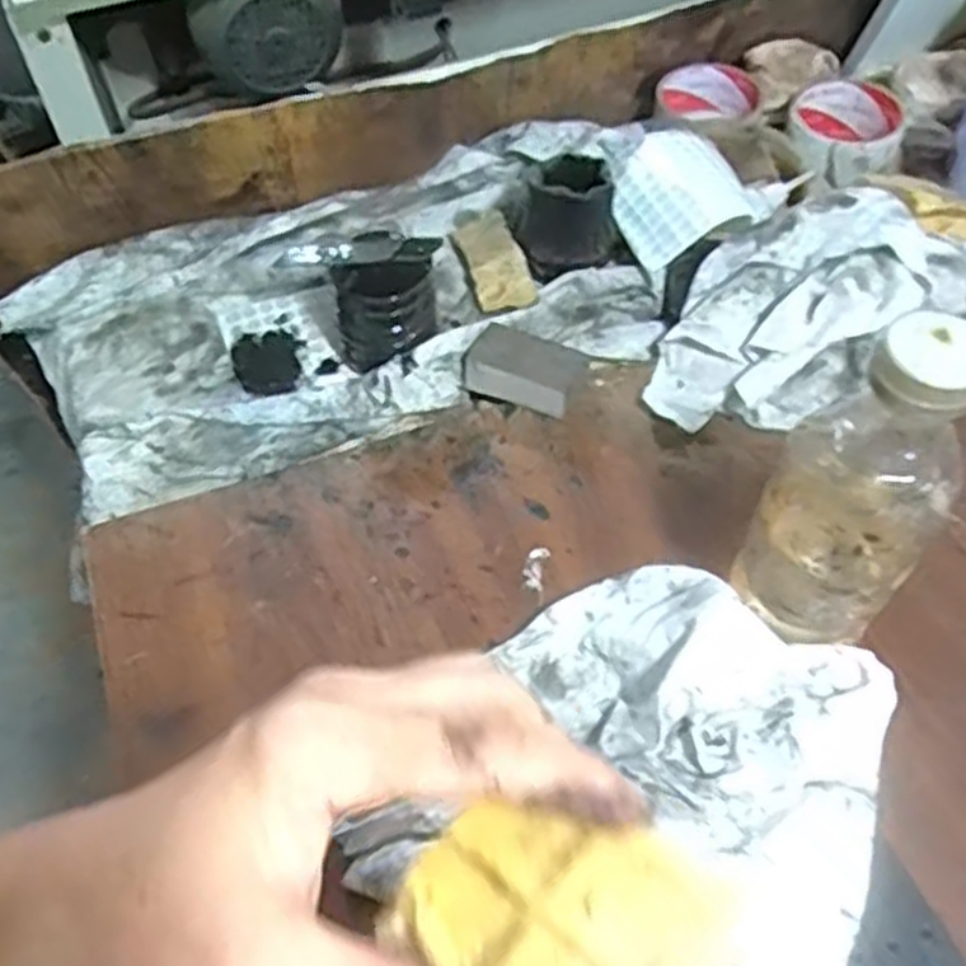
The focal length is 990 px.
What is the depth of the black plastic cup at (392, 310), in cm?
61.6
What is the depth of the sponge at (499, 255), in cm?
67.9
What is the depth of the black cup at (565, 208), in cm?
66.5
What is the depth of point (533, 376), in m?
0.604
